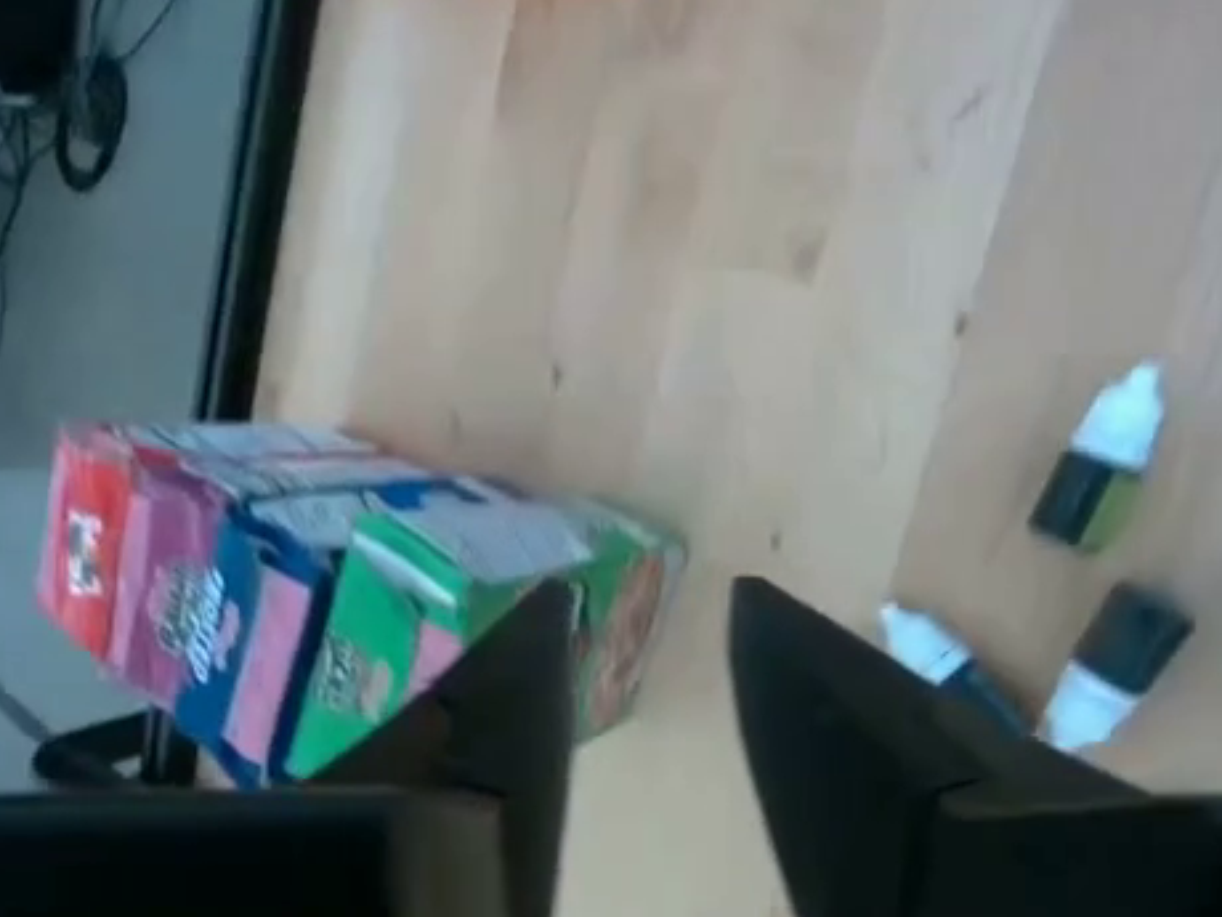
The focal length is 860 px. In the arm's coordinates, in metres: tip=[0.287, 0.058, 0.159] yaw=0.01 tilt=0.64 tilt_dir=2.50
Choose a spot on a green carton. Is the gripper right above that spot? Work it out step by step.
Green carton: pixel (442, 567)
Where the gripper would land: (894, 530)
Gap right in the picture ≈ -0.082 m
Gap up in the picture ≈ -0.004 m
Picture right, in the arm's axes = (cos(yaw), sin(yaw)) = (cos(0.01), sin(0.01)) = (1.000, 0.010)
Picture up, in the arm's axes = (-sin(yaw), cos(yaw)) = (-0.010, 1.000)
Move = gap right × picture right + gap up × picture up = -0.082 × (1.000, 0.010) + (-0.004) × (-0.010, 1.000) = (-0.082, -0.005) m
Goal = tip + move = (0.287, 0.058) + (-0.082, -0.005) = (0.205, 0.053) m
Distance to move = √((-0.082)² + (-0.005)²) = 0.082 m
Lined up (within 0.02 m)? 0.082 ≥ 0.02, so no
